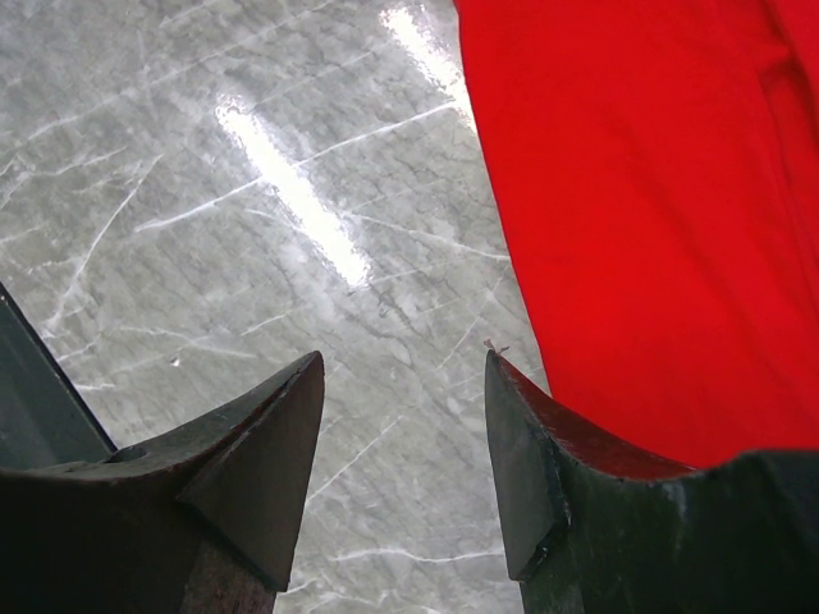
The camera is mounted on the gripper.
[request] What's the lateral misalignment of the red cloth near (x=646, y=128) relative to the jaws (inches)? No need to be exact. Don't use digits.
[reply] four inches right
[request] What distance along the pointing axis separates the jaws from the red cloth near (x=646, y=128) (inches)? No need to be exact. Don't use digits.
[reply] five inches
